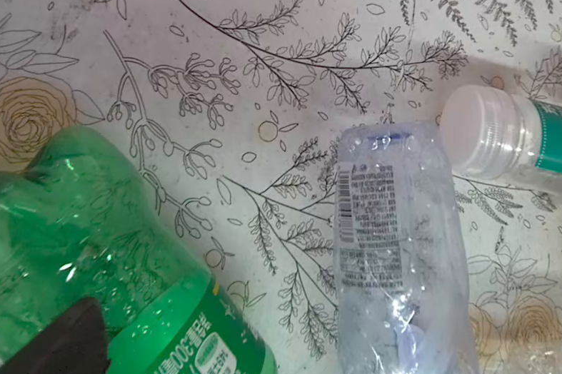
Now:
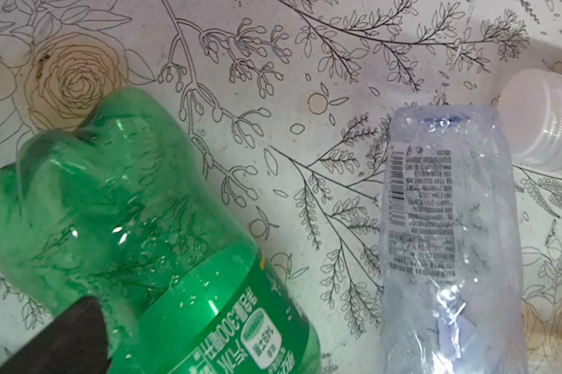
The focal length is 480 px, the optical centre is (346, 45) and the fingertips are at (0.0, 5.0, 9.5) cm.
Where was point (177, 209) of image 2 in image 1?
[130, 245]
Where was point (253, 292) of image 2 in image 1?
[207, 318]
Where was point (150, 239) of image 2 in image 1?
[100, 272]
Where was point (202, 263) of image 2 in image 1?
[157, 298]
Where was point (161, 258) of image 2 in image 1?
[113, 291]
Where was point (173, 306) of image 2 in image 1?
[126, 338]
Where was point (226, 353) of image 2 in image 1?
out of view
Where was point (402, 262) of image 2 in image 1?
[352, 277]
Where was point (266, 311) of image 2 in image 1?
[220, 335]
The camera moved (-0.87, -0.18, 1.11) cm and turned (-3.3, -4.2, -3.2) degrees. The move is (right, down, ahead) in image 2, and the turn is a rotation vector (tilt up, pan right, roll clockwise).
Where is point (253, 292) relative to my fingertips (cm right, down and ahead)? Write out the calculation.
In image 1: (207, 318)
Lens distortion: small, but non-square pixels can throw off triangulation
Depth by eye ≈ 14.7 cm
Right of the camera ≈ -2.8 cm
Down from the camera ≈ 7.1 cm
From the fingertips = (right, down, depth) - fingertips = (-2.8, 7.1, 14.7) - (0.0, 5.0, 9.5) = (-2.8, 2.1, 5.2) cm
Is that point where the fingertips would close? no
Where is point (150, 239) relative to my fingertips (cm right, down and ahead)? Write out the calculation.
In image 1: (100, 272)
Lens distortion: small, but non-square pixels can throw off triangulation
Depth by eye ≈ 14.1 cm
Right of the camera ≈ -5.7 cm
Down from the camera ≈ 5.3 cm
From the fingertips = (right, down, depth) - fingertips = (-5.7, 5.3, 14.1) - (0.0, 5.0, 9.5) = (-5.7, 0.3, 4.6) cm
Is that point where the fingertips would close? no
